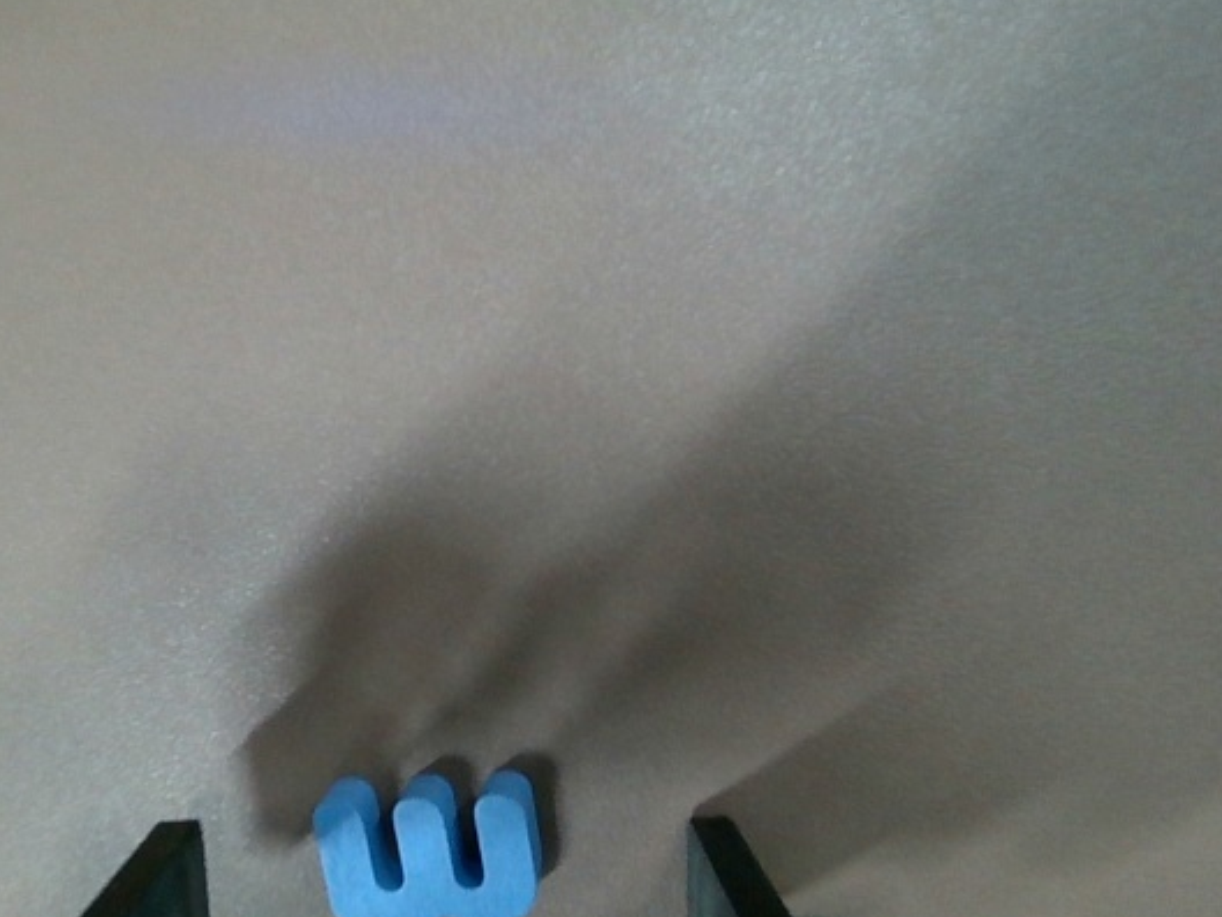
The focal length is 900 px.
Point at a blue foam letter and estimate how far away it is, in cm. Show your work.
Pixel: (431, 853)
Opposite edges: (321, 854), (543, 847)
Span in the image = √((543 - 321)² + (854 - 847)²) = 222 px
Physical span ≈ 3.7 cm
Depth = focal length × physical span / span in the image = 900 × 3.7 / 222 = 15.0 cm
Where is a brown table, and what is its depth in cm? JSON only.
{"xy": [454, 302], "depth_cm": 13.3}
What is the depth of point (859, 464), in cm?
12.7
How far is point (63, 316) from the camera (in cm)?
14.4
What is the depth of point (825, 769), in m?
0.138
